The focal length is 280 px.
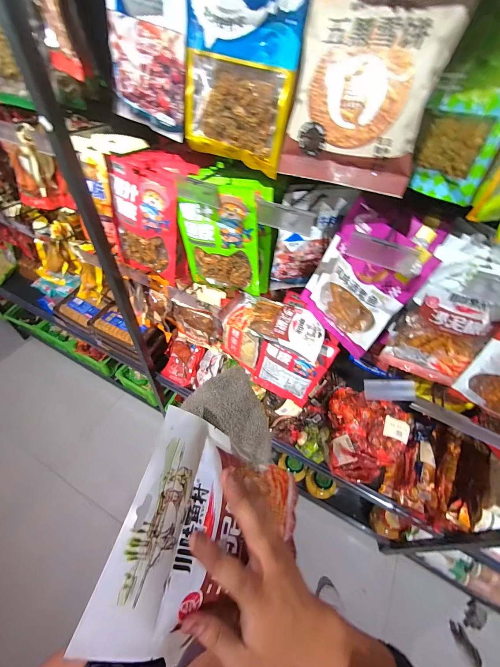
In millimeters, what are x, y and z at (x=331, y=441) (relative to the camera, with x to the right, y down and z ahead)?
(288, 380, 1003)

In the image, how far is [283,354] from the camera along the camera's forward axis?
2.657ft

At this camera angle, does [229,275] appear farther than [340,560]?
No

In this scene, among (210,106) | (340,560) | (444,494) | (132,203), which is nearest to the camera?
(210,106)

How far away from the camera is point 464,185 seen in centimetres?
40.6

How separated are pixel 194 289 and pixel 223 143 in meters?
0.407

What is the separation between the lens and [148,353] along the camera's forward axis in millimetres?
1142

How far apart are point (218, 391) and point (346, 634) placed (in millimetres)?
250

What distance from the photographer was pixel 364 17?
1.140ft

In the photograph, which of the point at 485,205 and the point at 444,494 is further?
the point at 444,494

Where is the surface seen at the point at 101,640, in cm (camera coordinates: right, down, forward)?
(-9.9, 20.4, 18.9)

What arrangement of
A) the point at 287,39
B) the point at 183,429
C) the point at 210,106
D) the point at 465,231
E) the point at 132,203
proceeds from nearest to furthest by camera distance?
the point at 183,429, the point at 287,39, the point at 210,106, the point at 465,231, the point at 132,203

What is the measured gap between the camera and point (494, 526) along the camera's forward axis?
84.8 cm

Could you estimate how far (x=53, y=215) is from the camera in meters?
1.052

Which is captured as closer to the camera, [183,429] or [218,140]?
[183,429]

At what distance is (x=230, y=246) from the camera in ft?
2.102

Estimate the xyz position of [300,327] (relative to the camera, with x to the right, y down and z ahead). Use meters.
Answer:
(0.123, -0.014, 0.692)

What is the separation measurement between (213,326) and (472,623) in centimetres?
162.8

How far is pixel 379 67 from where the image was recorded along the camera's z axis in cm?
35.0

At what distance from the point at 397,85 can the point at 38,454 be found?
8.877 feet

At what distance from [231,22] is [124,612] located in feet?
2.186

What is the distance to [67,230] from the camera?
102.1 centimetres

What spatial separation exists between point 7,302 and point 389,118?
2.177 m
